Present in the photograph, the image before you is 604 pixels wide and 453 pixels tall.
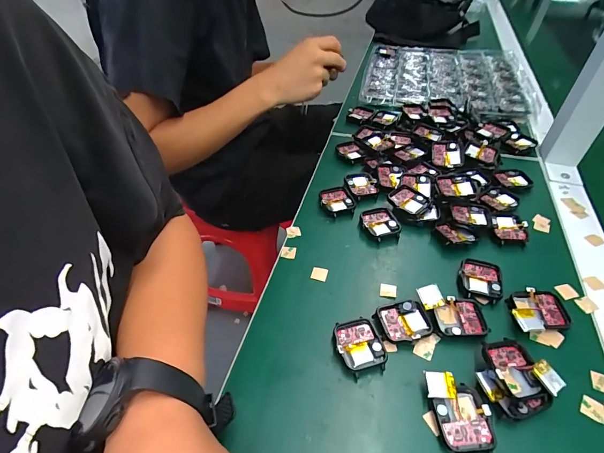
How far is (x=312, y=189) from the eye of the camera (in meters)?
0.443

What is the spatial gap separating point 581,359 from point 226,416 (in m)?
0.286

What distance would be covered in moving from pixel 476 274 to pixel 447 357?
9.0 cm

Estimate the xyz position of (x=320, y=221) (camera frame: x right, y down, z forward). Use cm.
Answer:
(2.2, -0.5, 41.3)

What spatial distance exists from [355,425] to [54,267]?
0.225 metres

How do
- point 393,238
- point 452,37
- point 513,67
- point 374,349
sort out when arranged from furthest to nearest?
point 452,37 > point 513,67 > point 393,238 > point 374,349

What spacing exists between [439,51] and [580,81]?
1.211 feet

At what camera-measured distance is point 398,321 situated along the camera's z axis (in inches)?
12.20

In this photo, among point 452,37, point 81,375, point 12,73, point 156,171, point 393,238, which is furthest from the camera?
point 452,37

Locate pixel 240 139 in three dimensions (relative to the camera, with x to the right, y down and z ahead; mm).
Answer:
(-112, -159, 635)

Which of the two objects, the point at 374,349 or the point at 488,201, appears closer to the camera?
the point at 374,349

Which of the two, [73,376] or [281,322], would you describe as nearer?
[73,376]

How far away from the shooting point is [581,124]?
0.433m

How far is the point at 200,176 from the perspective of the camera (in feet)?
2.215

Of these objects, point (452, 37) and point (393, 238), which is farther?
point (452, 37)

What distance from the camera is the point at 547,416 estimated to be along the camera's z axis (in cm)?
25.3

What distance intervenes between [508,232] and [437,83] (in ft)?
1.188

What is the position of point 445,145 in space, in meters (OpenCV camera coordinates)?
(0.191, -0.108, 0.463)

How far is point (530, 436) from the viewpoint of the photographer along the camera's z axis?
24.5 centimetres

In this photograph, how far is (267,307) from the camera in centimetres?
32.7

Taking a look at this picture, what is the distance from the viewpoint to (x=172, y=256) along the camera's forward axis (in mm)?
290

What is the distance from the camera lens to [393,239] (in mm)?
386

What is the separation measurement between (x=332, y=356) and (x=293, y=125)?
0.592 m
